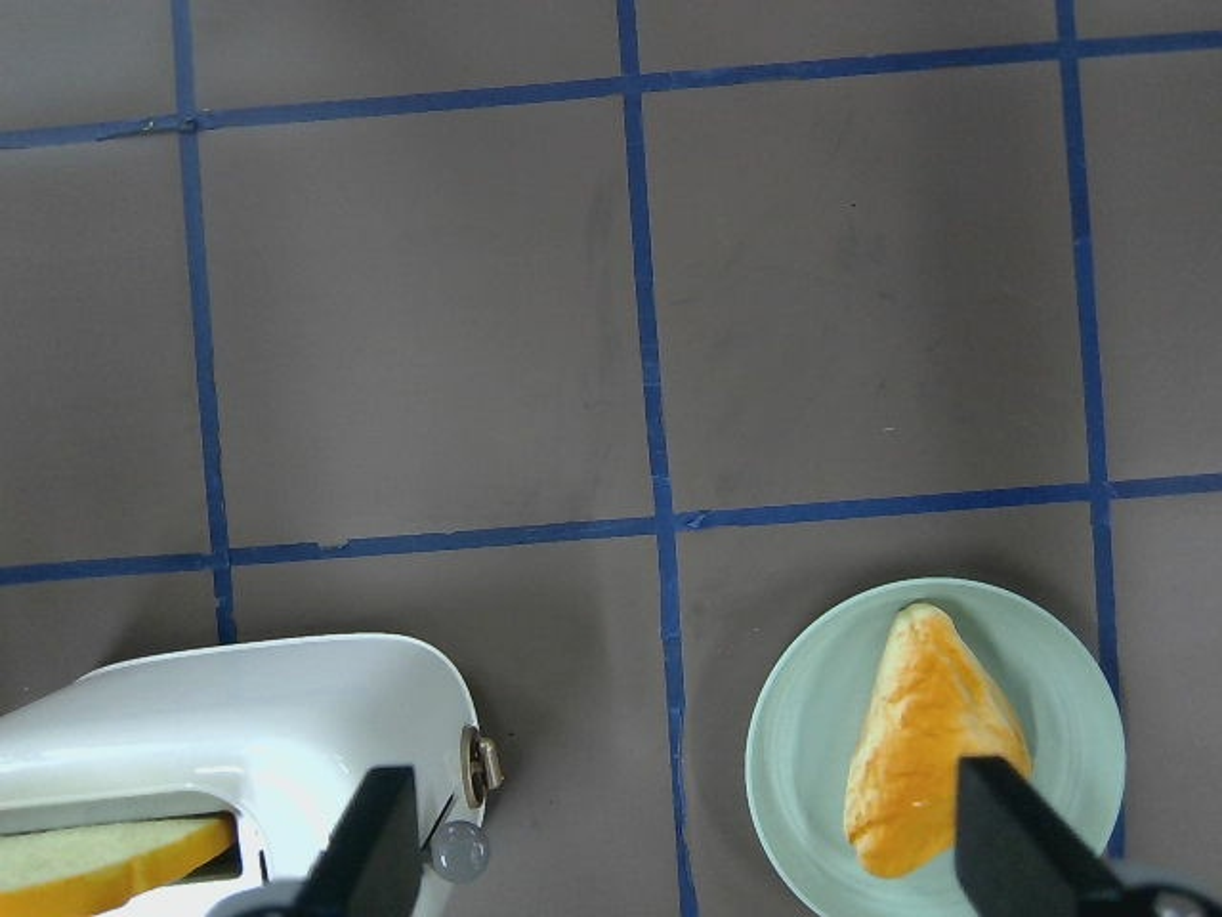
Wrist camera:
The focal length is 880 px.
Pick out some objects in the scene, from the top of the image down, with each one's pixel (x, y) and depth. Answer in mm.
1. yellow bread slice: [932, 703]; 438 mm
2. light green plate: [810, 709]; 474 mm
3. white toaster: [277, 738]; 331 mm
4. yellow bread slice: [90, 870]; 276 mm

